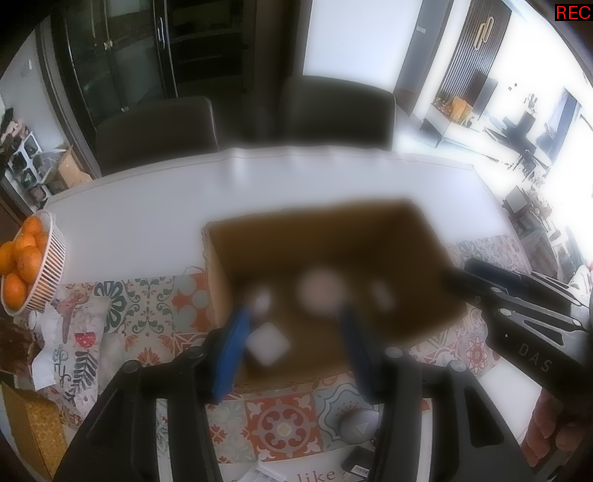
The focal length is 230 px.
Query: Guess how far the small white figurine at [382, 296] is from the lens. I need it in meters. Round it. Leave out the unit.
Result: 0.32
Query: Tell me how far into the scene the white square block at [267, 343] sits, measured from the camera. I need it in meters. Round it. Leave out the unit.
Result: 0.26
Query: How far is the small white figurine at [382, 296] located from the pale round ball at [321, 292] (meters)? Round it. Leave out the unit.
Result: 0.10
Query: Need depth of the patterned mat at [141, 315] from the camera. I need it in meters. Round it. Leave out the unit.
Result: 0.29
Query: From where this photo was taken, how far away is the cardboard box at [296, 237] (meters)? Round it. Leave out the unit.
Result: 0.25
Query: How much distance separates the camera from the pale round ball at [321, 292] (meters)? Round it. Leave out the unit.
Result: 0.30
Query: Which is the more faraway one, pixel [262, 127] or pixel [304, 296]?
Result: pixel [262, 127]
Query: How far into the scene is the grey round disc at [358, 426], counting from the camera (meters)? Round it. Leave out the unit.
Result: 0.22
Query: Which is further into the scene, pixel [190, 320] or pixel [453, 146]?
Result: pixel [453, 146]
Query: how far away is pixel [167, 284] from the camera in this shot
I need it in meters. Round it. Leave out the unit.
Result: 0.32
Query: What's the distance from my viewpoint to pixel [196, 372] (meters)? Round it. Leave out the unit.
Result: 0.07
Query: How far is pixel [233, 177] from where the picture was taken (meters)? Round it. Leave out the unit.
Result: 0.44
